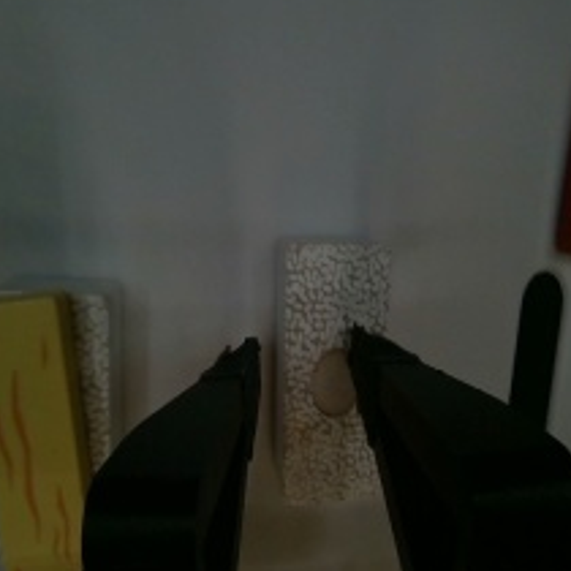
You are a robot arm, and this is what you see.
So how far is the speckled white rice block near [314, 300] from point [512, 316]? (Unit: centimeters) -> 9.3 centimeters
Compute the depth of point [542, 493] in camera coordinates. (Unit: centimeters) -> 7.0 centimeters
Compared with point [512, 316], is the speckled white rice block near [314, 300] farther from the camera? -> no
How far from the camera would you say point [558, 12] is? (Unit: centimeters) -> 16.9 centimeters
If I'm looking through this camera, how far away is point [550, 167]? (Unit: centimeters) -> 17.6 centimeters
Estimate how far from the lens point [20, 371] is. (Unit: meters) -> 0.129 meters
